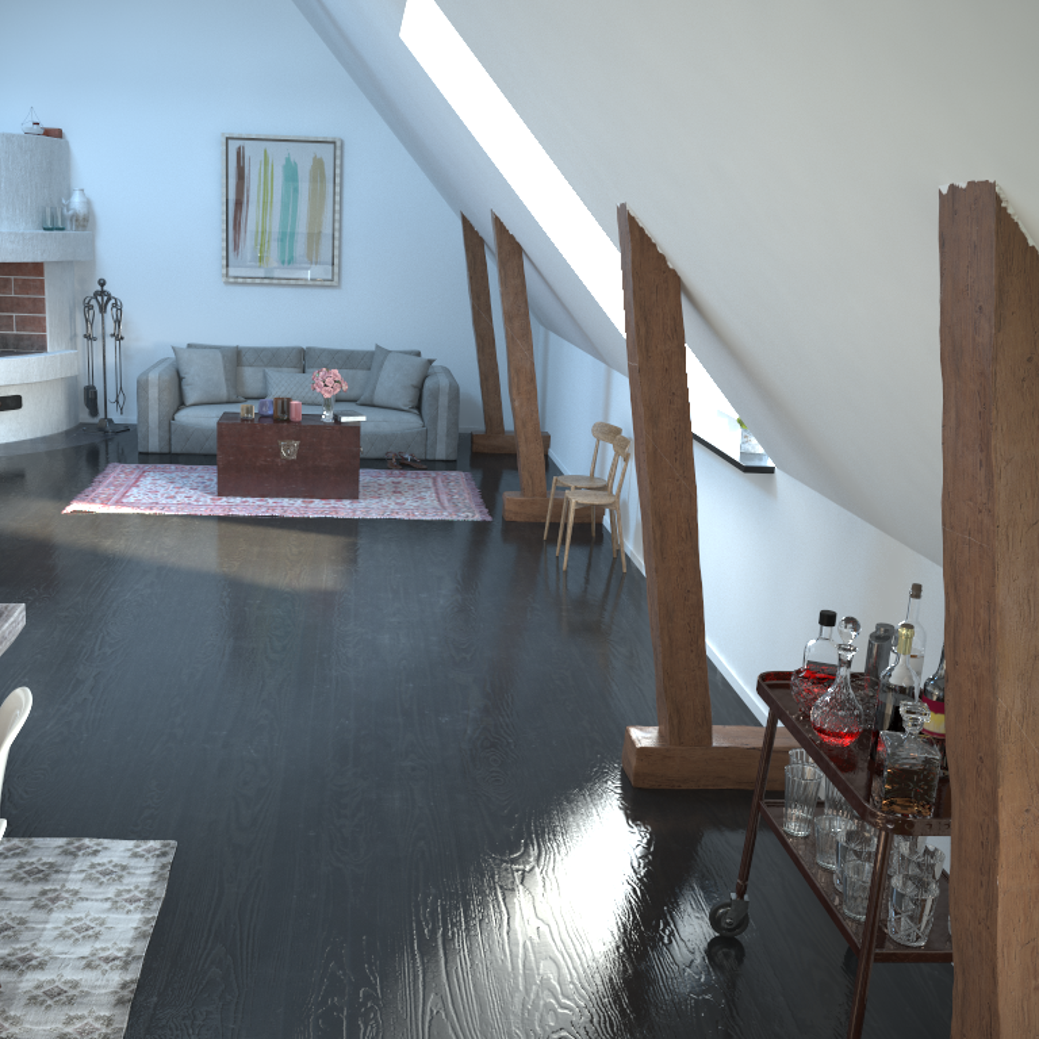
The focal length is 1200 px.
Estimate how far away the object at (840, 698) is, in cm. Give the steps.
Edge pixels: (837, 645), (848, 746)
Actual size ~ 22.1 cm
Size in pixels = sqrt((848 - 837)**2 + (746 - 645)**2) = 102 px
Distance from the camera = focal length * actual size / size in pixels = 1200 * 22.1 / 102 = 260.0 cm
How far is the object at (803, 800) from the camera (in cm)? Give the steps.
Edge pixels: (804, 763), (801, 837)
Actual size ~ 17.7 cm
Size in pixels = sqrt((804 - 801)**2 + (837 - 763)**2) = 74 px
Distance from the camera = focal length * actual size / size in pixels = 1200 * 17.7 / 74 = 287.0 cm
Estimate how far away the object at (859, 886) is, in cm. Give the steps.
Edge pixels: (859, 860), (851, 919)
Actual size ~ 12.7 cm
Size in pixels = sqrt((859 - 851)**2 + (919 - 860)**2) = 60 px
Distance from the camera = focal length * actual size / size in pixels = 1200 * 12.7 / 60 = 254.0 cm
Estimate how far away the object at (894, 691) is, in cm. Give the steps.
Edge pixels: (908, 622), (874, 760)
Actual size ~ 30.0 cm
Size in pixels = sqrt((908 - 874)**2 + (760 - 622)**2) = 142 px
Distance from the camera = focal length * actual size / size in pixels = 1200 * 30.0 / 142 = 253.5 cm
